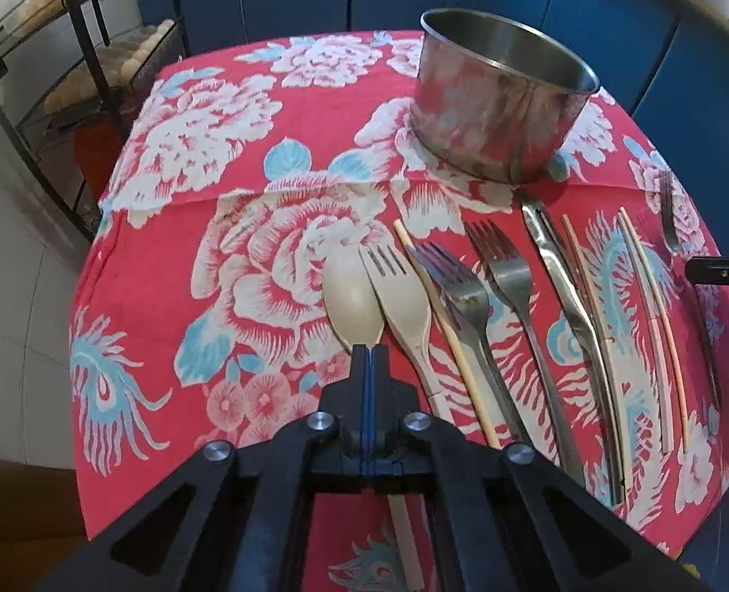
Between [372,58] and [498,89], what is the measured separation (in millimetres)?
196

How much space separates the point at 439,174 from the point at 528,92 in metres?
0.079

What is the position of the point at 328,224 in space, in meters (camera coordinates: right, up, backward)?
(-0.019, 0.038, -0.173)

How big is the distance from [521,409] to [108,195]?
0.288 m

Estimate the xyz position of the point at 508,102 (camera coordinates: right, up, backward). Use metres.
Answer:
(0.075, 0.099, -0.137)

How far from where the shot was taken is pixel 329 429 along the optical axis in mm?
83

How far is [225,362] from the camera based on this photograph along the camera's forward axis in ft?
0.459

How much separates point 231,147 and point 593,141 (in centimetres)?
31.7

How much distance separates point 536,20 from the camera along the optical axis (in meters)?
0.570

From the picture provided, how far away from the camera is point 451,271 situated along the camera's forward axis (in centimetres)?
15.9

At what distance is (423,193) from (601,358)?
0.456 ft

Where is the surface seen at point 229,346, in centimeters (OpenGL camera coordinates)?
(-6.2, -2.4, -14.3)

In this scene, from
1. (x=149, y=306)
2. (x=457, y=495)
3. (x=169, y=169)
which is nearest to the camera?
(x=457, y=495)

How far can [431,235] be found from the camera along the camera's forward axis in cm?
17.3

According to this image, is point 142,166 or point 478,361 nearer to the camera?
point 478,361

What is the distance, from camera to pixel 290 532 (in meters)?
0.049

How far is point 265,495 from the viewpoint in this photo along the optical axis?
5.8 centimetres

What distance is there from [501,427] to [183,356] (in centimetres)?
15.2

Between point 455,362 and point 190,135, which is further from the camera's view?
point 190,135

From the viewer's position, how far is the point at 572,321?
0.499 ft

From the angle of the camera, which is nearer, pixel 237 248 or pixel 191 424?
pixel 191 424

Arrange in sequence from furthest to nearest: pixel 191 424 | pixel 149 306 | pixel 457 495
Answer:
pixel 149 306, pixel 191 424, pixel 457 495

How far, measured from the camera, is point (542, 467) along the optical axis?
0.063 meters
